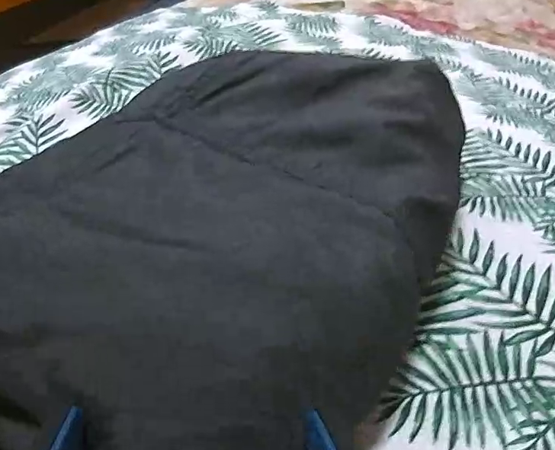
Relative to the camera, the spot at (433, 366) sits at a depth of 21.8 cm.
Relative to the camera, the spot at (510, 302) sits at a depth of 25.6 cm.
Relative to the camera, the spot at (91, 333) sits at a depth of 12.4 cm.
